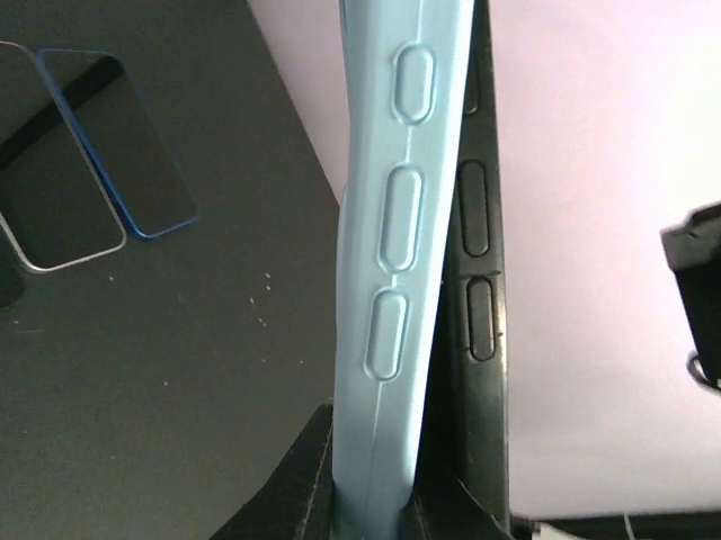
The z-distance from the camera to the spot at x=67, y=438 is 25.2 cm.
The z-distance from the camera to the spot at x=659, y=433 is 65.3 cm.
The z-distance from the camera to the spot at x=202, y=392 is 34.2 cm.
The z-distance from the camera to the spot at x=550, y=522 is 76.5 cm.
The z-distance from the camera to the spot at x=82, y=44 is 34.4 cm.
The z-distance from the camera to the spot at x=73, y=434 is 25.5 cm.
